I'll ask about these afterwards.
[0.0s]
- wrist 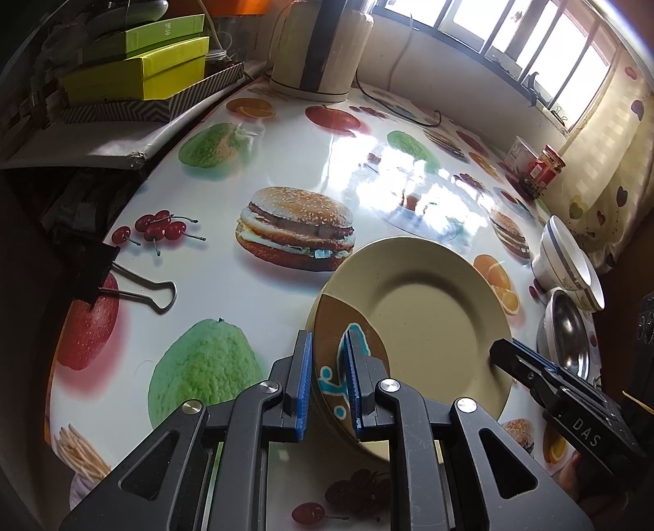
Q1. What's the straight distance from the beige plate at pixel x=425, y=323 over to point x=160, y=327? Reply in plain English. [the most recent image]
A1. I get 17 cm.

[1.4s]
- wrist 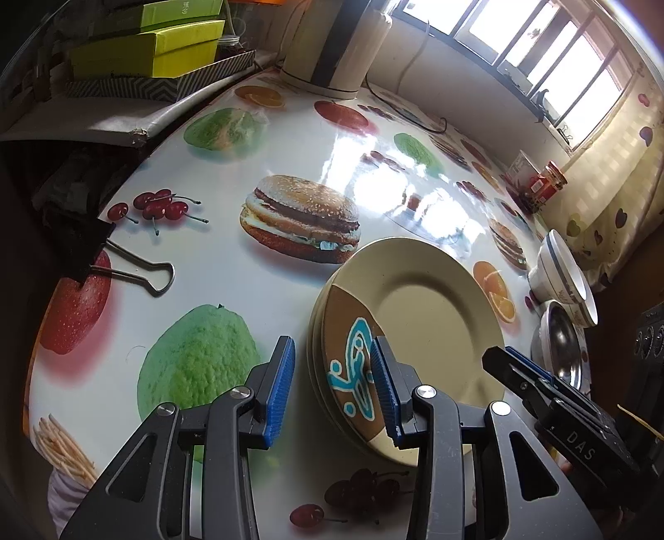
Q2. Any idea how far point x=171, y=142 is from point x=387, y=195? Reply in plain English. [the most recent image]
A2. approx 22 cm

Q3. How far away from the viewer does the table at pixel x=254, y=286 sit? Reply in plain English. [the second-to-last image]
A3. 16 cm or so.

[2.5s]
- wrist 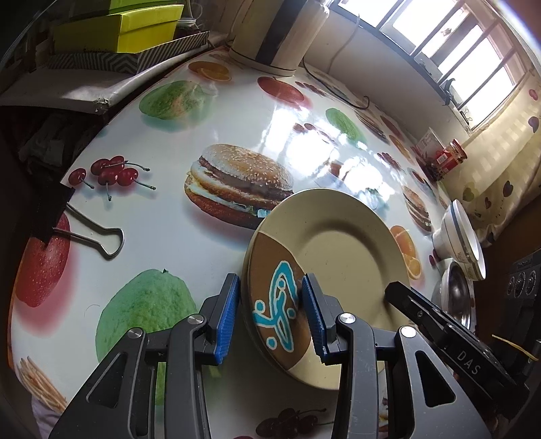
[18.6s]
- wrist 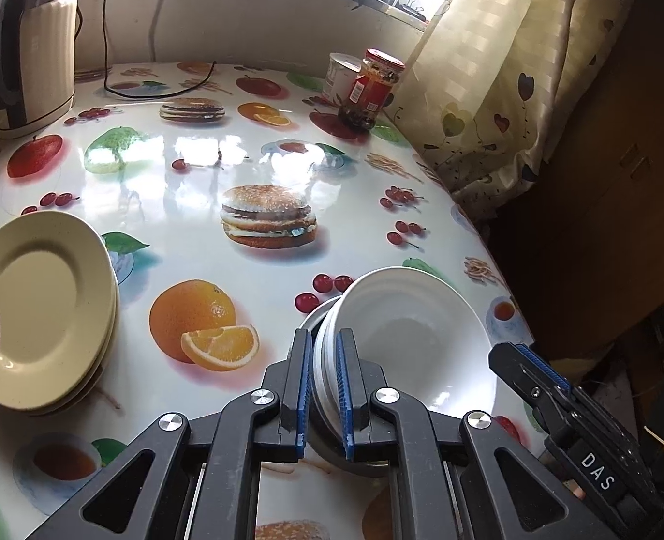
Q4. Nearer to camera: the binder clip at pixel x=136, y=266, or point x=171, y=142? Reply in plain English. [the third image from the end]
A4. Going with the binder clip at pixel x=136, y=266.

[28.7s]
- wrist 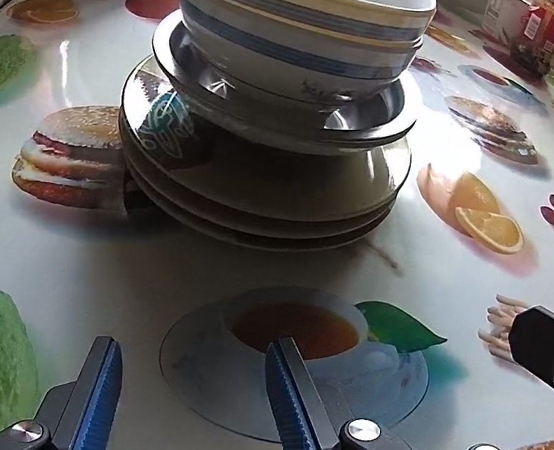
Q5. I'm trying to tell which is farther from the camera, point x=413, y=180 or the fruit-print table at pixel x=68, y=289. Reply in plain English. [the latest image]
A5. I'd go with point x=413, y=180.

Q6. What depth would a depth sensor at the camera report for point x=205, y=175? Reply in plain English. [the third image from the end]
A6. Approximately 16 cm.

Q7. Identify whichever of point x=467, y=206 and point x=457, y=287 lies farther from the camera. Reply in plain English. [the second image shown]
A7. Farther: point x=467, y=206

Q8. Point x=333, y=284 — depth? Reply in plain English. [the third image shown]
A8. Depth: 14 cm.

